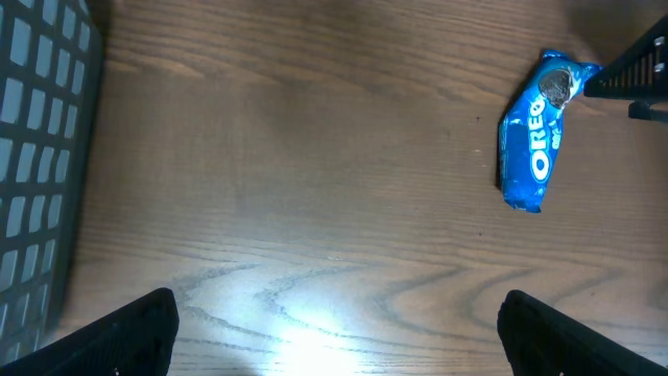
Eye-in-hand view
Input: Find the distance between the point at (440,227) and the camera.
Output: Maybe 36.8 centimeters.
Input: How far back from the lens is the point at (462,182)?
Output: 37.2 centimeters.
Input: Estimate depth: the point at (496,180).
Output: Estimated at 37.7 centimeters.
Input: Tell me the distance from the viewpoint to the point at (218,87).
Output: About 33.6 centimeters from the camera.
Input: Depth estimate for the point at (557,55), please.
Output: Roughly 36.2 centimeters.
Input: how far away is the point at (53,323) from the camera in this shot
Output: It's 30.8 centimeters away.
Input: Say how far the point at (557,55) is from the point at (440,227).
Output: They're about 22.4 centimeters apart.
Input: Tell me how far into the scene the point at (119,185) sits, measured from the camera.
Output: 32.4 centimeters or so.
